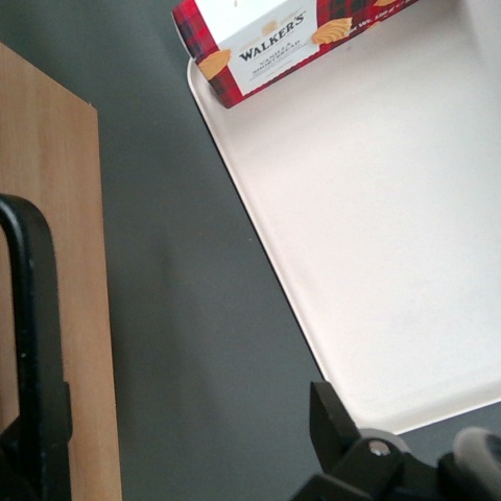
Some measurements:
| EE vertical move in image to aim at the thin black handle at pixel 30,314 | up |
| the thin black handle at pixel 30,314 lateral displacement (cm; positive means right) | -4 |
